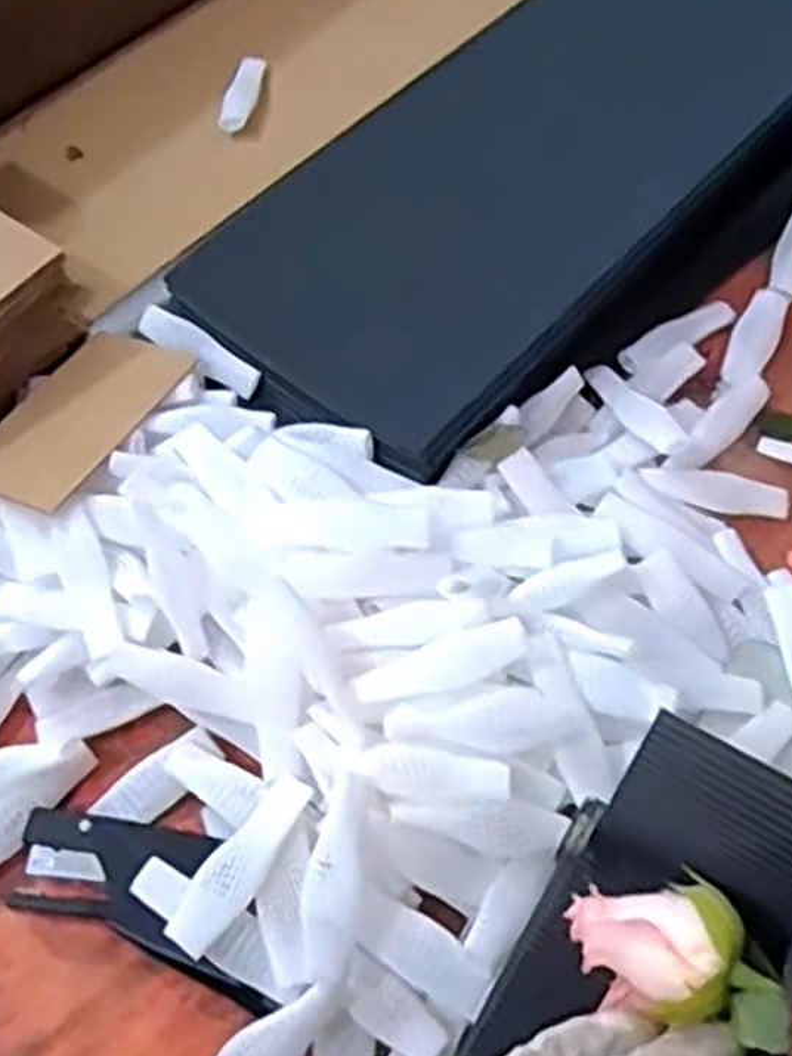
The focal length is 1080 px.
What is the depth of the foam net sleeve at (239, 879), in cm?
49.4
